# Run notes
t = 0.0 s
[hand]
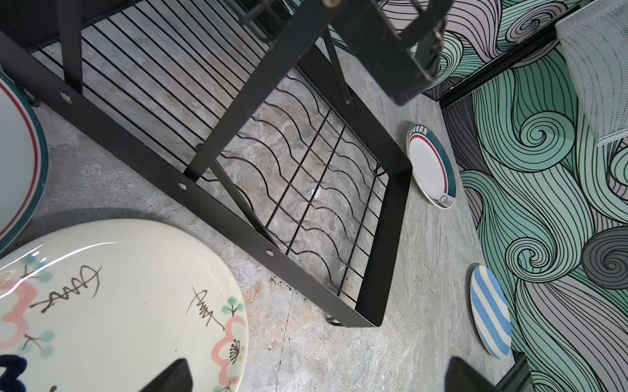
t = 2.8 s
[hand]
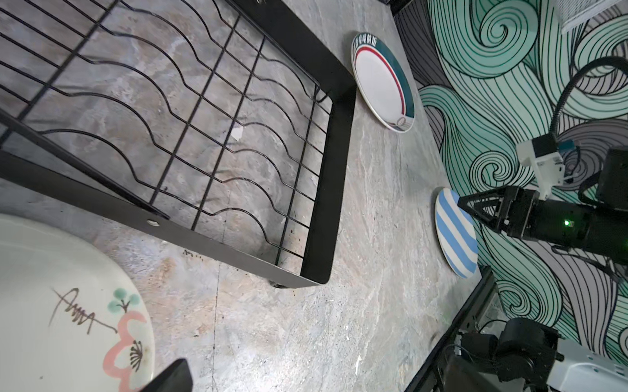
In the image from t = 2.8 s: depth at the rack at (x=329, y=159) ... 35 cm
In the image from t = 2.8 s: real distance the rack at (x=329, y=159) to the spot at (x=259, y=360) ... 23 cm
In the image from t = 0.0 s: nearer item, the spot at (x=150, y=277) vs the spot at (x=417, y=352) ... the spot at (x=150, y=277)
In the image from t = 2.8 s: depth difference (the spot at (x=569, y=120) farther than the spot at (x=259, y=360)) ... 31 cm
